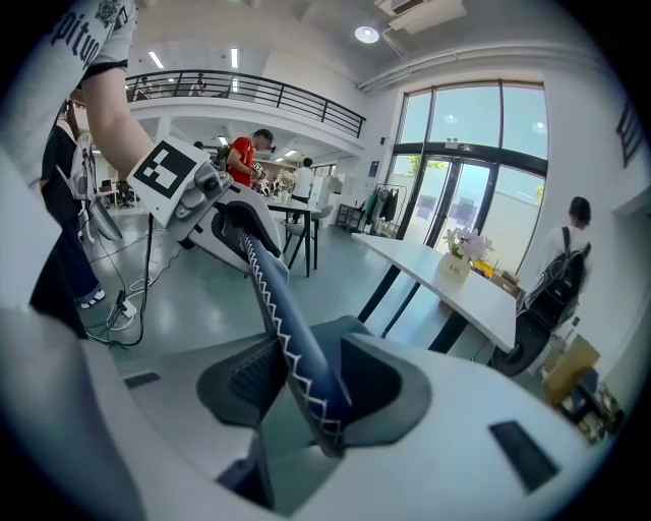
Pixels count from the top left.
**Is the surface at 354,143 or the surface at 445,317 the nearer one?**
the surface at 445,317

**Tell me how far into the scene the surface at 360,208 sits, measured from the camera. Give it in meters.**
4.29 m

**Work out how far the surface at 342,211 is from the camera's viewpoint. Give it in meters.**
4.88 m

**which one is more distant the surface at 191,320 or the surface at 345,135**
the surface at 345,135

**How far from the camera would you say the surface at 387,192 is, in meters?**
3.48 m

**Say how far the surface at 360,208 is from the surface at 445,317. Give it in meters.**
3.56 m

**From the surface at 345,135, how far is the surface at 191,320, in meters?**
5.17 m

